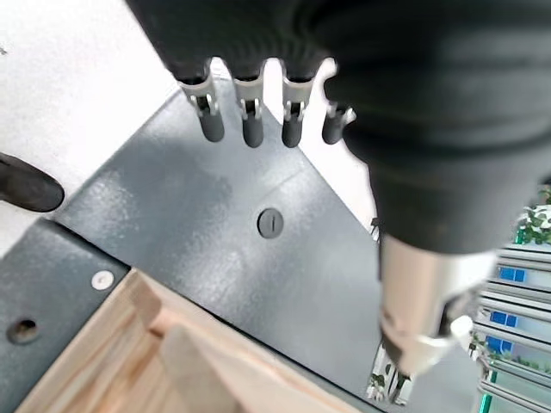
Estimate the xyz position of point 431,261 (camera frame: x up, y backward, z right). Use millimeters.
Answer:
(-10, -67, 37)

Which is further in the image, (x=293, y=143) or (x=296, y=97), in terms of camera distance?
(x=293, y=143)

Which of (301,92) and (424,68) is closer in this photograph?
(424,68)

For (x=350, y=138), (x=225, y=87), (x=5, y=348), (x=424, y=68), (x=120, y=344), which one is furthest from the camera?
(x=225, y=87)

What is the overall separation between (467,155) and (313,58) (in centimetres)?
5.6

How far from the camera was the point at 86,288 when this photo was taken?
0.493ft

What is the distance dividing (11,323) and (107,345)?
0.212ft

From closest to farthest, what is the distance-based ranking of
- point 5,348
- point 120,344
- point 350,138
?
point 350,138 < point 120,344 < point 5,348

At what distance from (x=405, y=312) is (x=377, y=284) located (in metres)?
0.254

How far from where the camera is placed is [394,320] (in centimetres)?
8.6

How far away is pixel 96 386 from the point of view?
9.5 centimetres

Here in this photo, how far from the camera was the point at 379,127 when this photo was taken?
0.193 feet

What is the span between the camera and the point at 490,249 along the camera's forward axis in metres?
0.063

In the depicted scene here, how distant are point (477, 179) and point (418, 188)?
0.010m

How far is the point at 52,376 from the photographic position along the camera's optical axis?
0.422ft

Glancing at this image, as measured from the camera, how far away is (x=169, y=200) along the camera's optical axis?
0.175 m

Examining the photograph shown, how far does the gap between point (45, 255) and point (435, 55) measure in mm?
181

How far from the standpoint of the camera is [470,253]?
63 mm

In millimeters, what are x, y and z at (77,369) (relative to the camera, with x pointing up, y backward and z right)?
(-64, -115, -88)

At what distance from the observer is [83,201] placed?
0.147 metres

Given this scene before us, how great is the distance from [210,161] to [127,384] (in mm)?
143

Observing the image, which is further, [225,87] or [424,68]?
[225,87]

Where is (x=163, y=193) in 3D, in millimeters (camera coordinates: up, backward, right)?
(17, -173, -75)
